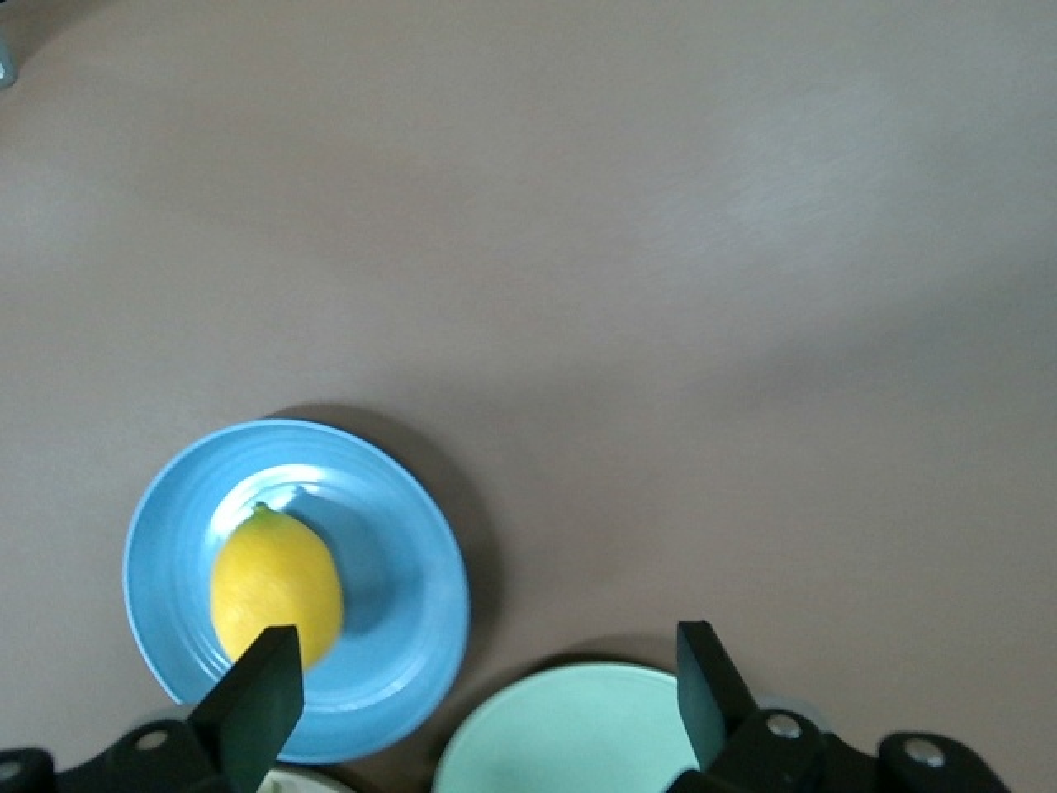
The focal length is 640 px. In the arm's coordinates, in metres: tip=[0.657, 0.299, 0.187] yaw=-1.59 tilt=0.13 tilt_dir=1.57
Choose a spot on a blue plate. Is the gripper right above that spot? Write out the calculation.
Blue plate: pixel (390, 668)
Where the gripper would land: (554, 467)
Offset right in the picture ≈ -0.094 m
Offset up in the picture ≈ -0.116 m
Picture right, in the arm's axes = (cos(yaw), sin(yaw)) = (cos(-1.59), sin(-1.59)) = (-0.019, -1.000)
Picture up, in the arm's axes = (-sin(yaw), cos(yaw)) = (1.000, -0.019)
Move = offset right × picture right + offset up × picture up = -0.094 × (-0.019, -1.000) + (-0.116) × (1.000, -0.019) = (-0.114, 0.096) m
New position = tip + move = (0.657, 0.299) + (-0.114, 0.096) = (0.543, 0.395) m
Distance to move = √((-0.114)² + 0.096²) = 0.149 m
Lined up (within 0.02 m)? 0.149 ≥ 0.02, so no
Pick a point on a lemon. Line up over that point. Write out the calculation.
Lemon: pixel (273, 570)
Where the gripper would land: (554, 467)
Offset right in the picture ≈ -0.133 m
Offset up in the picture ≈ -0.041 m
Picture right, in the arm's axes = (cos(yaw), sin(yaw)) = (cos(-1.59), sin(-1.59)) = (-0.019, -1.000)
Picture up, in the arm's axes = (-sin(yaw), cos(yaw)) = (1.000, -0.019)
Move = offset right × picture right + offset up × picture up = -0.133 × (-0.019, -1.000) + (-0.041) × (1.000, -0.019) = (-0.038, 0.134) m
New position = tip + move = (0.657, 0.299) + (-0.038, 0.134) = (0.619, 0.433) m
Distance to move = √((-0.038)² + 0.134²) = 0.139 m
Lined up to begin with (within 0.02 m)? 0.139 ≥ 0.02, so no
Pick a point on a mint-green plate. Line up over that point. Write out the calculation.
Mint-green plate: pixel (582, 727)
Where the gripper would land: (554, 467)
Offset right in the picture ≈ 0.015 m
Offset up in the picture ≈ -0.149 m
Picture right, in the arm's axes = (cos(yaw), sin(yaw)) = (cos(-1.59), sin(-1.59)) = (-0.019, -1.000)
Picture up, in the arm's axes = (-sin(yaw), cos(yaw)) = (1.000, -0.019)
Move = offset right × picture right + offset up × picture up = 0.015 × (-0.019, -1.000) + (-0.149) × (1.000, -0.019) = (-0.149, -0.012) m
New position = tip + move = (0.657, 0.299) + (-0.149, -0.012) = (0.508, 0.287) m
Distance to move = √((-0.149)² + (-0.012)²) = 0.149 m
Lined up to begin with (within 0.02 m)? 0.149 ≥ 0.02, so no
